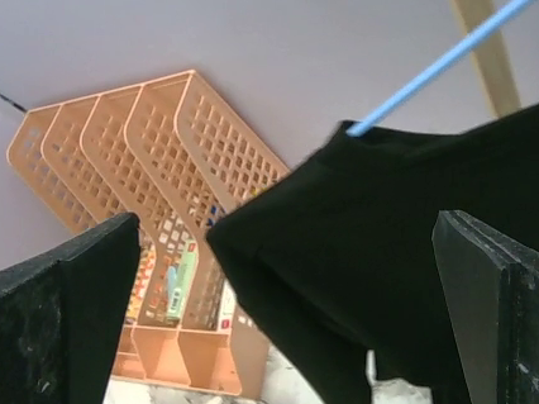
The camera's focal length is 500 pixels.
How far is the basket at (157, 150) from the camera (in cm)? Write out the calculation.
Actual size ≈ 43.4 cm
Edge pixels: (111, 91), (259, 391)
Apparent size = sqrt((259 - 111)^2 + (391 - 91)^2) = 335 px
Distance from the camera = focal length * actual size / apparent size = 500 * 43.4 / 335 = 64.8 cm
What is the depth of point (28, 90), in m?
0.707
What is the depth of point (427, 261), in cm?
23.9
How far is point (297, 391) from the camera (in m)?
0.614
